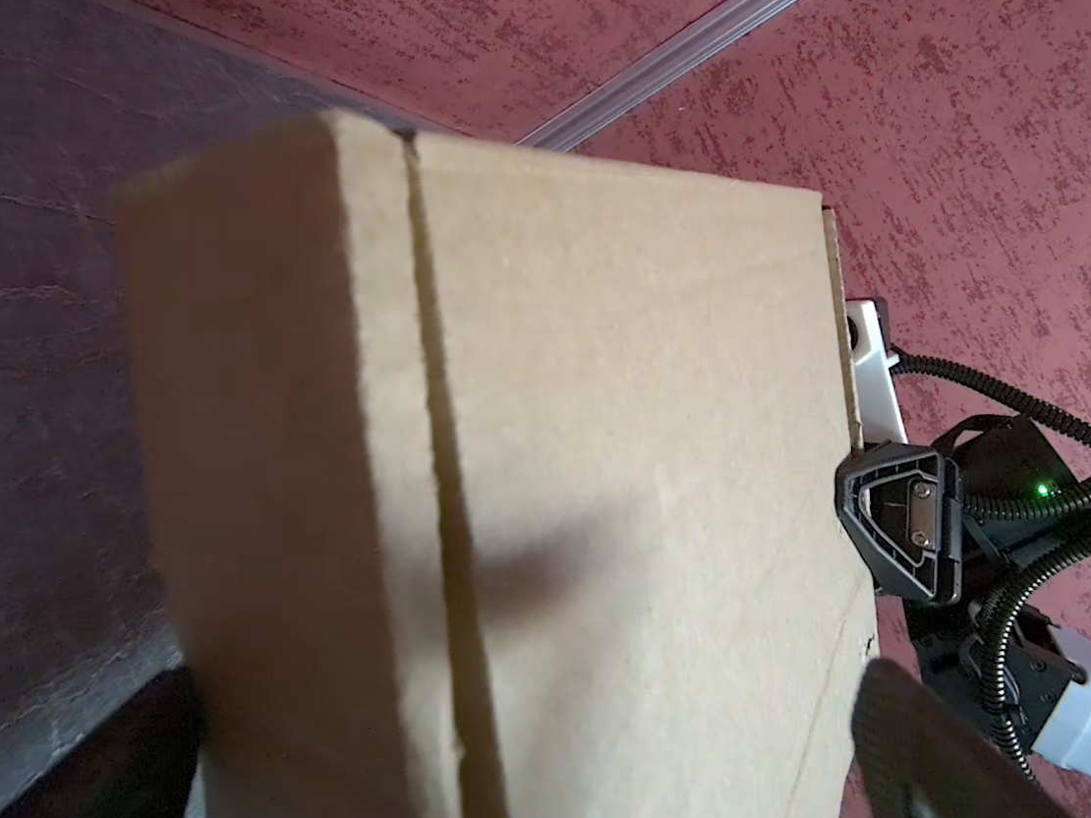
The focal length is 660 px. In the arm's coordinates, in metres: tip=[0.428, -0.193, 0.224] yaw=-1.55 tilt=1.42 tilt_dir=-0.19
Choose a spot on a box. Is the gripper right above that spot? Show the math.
Box: pixel (497, 397)
Going straight down, the gripper lands at: (527, 696)
Offset right in the picture: about -0.030 m
Offset up in the picture: about 0.024 m
Picture right, in the arm's axes = (cos(yaw), sin(yaw)) = (cos(-1.55), sin(-1.55)) = (0.021, -1.000)
Picture up, in the arm's axes = (-sin(yaw), cos(yaw)) = (1.000, 0.021)
Move = offset right * picture right + offset up * picture up = -0.030 * (0.021, -1.000) + 0.024 * (1.000, 0.021) = (0.023, 0.031) m
Goal = tip + move = (0.428, -0.193) + (0.023, 0.031) = (0.451, -0.162) m
Distance to move = sqrt(0.023^2 + 0.031^2) = 0.039 m
Lined up (within 0.02 m)? 0.039 >= 0.02, so no
